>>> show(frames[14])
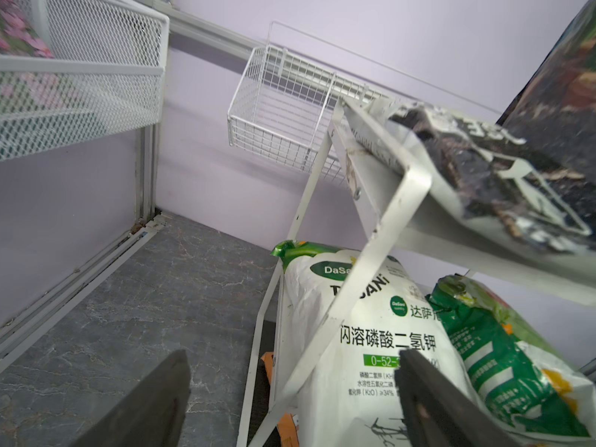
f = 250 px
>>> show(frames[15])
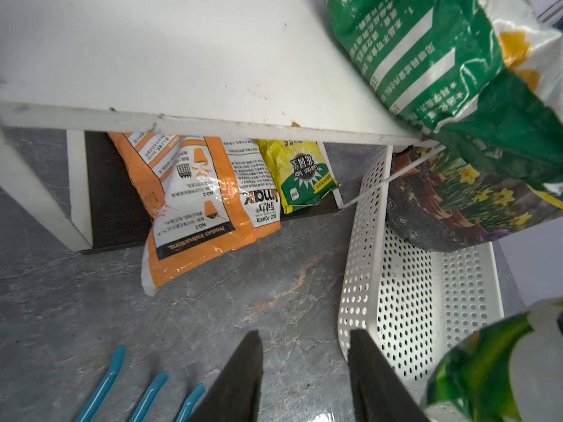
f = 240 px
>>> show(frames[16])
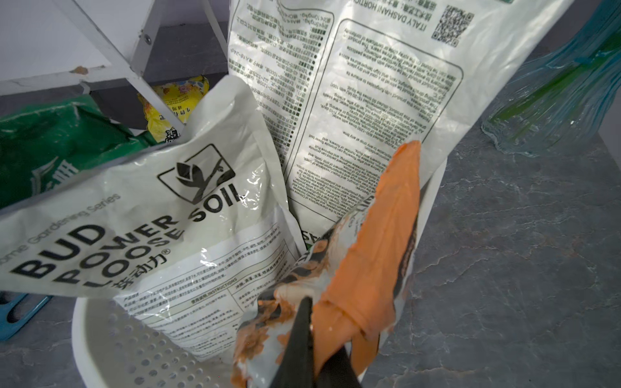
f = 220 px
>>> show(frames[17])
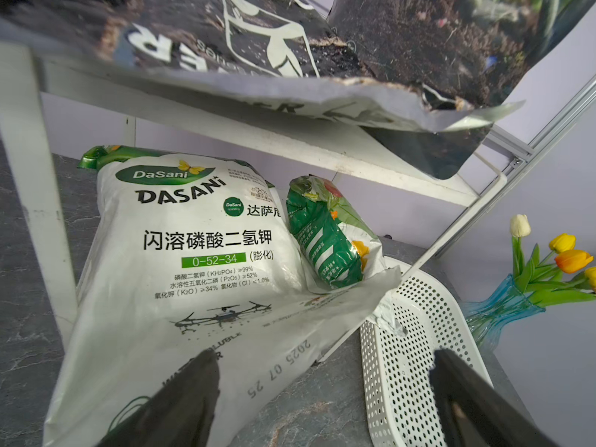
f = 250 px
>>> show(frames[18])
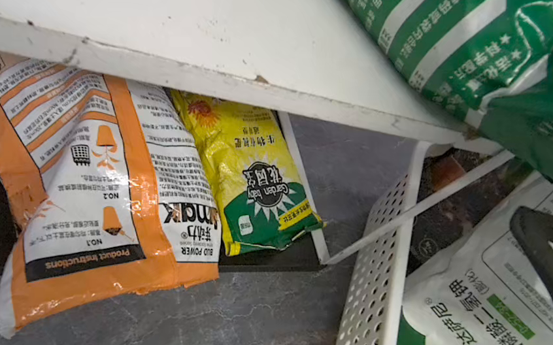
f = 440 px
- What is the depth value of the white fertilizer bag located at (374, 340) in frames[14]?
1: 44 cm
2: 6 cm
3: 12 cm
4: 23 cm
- 4
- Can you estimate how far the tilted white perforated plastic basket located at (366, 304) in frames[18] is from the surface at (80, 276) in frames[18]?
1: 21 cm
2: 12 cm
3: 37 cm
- 1
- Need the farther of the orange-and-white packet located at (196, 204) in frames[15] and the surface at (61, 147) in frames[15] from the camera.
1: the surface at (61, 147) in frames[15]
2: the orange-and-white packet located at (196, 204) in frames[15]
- 1
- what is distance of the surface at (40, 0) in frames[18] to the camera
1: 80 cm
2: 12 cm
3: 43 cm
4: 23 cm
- 2
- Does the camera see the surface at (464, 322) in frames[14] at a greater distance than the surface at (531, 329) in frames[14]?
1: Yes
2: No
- 1
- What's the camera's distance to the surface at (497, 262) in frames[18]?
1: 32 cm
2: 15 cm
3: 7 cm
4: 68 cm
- 1
